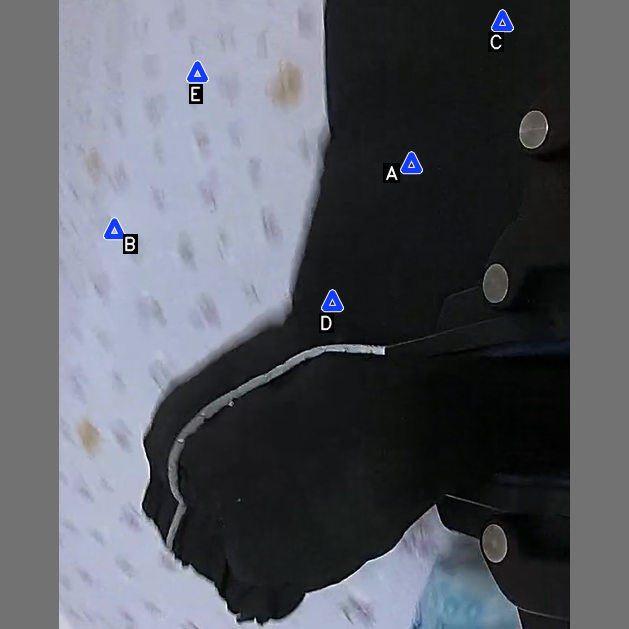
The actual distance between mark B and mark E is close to 5 inches.
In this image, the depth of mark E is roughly 11 inches.
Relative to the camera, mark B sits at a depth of 13 inches.
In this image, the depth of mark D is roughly 8 inches.
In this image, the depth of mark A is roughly 7 inches.
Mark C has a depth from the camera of 7 inches.
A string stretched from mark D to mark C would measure 5 inches.
